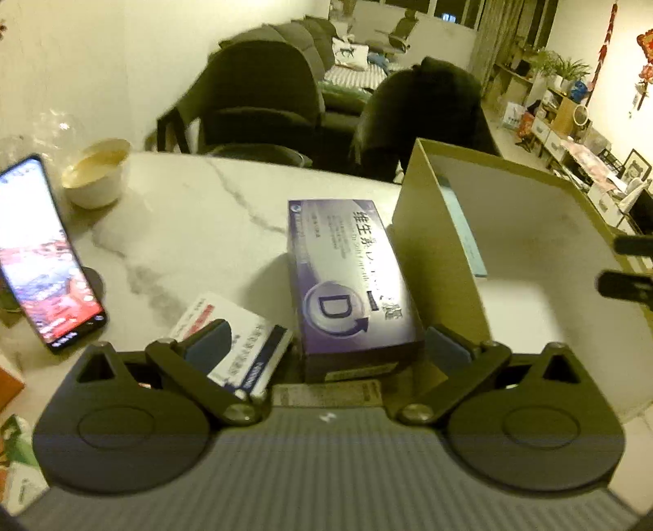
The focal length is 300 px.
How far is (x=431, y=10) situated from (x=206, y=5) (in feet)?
13.032

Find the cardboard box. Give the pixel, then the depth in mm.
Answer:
(433,253), 224 mm

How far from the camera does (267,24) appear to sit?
1.415 metres

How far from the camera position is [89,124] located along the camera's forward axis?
0.488 metres

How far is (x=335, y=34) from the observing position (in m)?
2.500

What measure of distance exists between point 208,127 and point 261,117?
8.63 inches

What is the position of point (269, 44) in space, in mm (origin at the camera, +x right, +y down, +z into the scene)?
(-192, -679, 806)

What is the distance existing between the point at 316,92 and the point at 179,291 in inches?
31.39

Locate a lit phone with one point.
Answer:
(39, 262)

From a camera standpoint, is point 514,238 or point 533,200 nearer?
point 533,200

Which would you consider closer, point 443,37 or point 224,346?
point 224,346

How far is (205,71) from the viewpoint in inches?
32.79

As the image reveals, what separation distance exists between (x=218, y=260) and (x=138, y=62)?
716 millimetres

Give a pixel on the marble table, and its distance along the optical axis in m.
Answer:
[196, 229], 0.321 m

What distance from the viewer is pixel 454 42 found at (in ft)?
10.968

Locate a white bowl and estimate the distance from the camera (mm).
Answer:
(96,172), 322 mm

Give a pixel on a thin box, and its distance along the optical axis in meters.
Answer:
(327,394), 0.198 meters

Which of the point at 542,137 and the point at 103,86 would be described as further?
the point at 542,137

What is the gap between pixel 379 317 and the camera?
200 millimetres

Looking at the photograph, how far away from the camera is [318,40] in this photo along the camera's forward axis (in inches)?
79.24

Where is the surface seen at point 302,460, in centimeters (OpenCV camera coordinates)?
(-0.5, 3.7, 4.6)

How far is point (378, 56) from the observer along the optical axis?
2.553 meters
